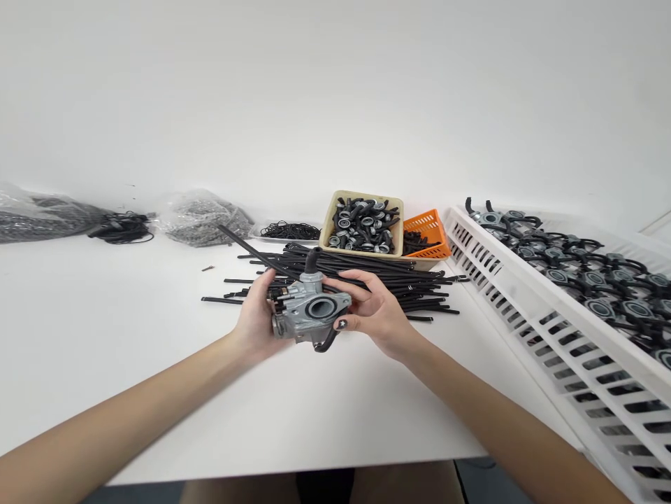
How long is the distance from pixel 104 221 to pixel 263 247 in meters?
0.341

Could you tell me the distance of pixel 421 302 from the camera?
36.6 centimetres

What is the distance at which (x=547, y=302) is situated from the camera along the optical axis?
0.252 m

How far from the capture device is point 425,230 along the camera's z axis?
0.493m

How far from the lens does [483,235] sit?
36.2cm

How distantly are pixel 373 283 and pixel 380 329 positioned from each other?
0.065 meters

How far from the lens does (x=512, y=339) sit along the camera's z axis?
1.014ft

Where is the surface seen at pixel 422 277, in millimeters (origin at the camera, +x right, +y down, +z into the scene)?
(155, 60, 378)

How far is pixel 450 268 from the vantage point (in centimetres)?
45.6

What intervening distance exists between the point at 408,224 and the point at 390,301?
32.1 cm

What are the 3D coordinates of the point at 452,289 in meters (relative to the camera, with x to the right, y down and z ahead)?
(0.223, 0.095, 0.399)

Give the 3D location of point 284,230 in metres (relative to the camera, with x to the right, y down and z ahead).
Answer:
(-0.112, -0.063, 0.505)

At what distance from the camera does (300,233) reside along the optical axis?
1.653 feet

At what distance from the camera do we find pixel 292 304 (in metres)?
0.201

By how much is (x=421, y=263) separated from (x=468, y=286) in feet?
0.360

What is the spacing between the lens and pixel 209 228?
429mm

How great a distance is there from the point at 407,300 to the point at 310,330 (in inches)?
8.53

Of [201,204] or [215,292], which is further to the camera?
[201,204]

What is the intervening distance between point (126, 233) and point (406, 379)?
595 millimetres
